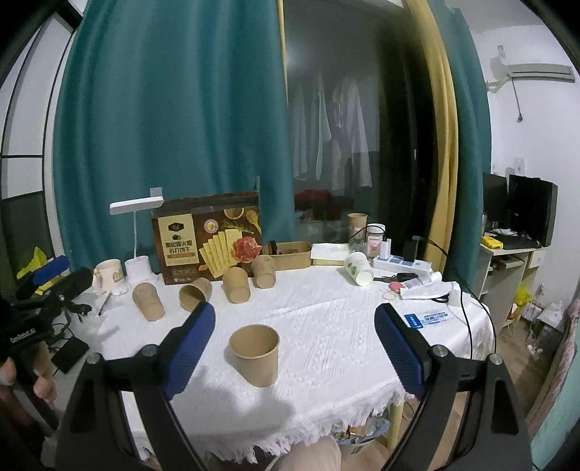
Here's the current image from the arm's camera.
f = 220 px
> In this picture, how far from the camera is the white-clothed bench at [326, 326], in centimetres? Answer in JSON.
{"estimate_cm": 44.6}
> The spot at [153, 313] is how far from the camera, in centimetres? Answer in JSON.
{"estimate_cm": 44.1}
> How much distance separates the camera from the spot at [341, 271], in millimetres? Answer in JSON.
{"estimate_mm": 700}
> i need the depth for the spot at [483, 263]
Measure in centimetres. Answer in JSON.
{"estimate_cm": 85.5}
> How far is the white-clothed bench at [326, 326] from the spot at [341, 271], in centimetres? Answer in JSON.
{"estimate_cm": 28.1}
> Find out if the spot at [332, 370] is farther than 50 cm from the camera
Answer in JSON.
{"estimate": false}
